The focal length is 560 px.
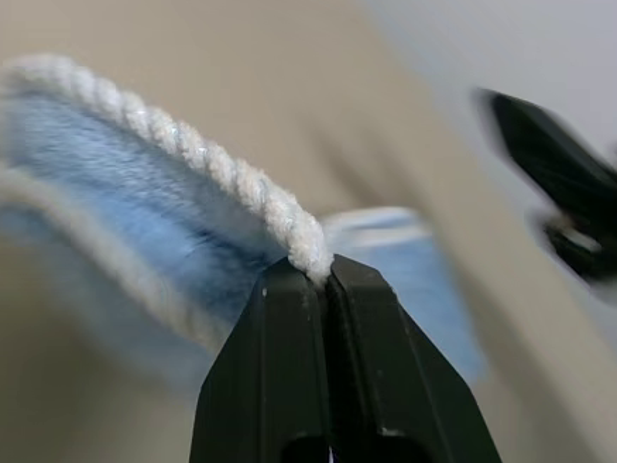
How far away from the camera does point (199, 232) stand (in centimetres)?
9.9

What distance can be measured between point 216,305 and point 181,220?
17 millimetres

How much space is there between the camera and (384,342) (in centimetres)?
7.0

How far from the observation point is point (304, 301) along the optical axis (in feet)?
0.247

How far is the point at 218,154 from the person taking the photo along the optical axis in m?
0.089

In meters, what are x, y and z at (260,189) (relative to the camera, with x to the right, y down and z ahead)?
(-0.008, -0.007, 0.087)

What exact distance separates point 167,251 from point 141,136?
0.023 m

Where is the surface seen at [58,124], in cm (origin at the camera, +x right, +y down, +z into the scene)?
(-4.6, -2.0, 9.8)

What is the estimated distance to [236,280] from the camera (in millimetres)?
98

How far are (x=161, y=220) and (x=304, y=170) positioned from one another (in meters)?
0.253

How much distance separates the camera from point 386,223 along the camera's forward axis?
1.141 feet

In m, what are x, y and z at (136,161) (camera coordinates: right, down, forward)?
(-0.031, -0.013, 0.097)

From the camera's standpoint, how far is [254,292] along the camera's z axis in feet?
0.252

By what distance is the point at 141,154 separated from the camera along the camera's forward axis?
95mm

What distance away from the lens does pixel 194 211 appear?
97 millimetres
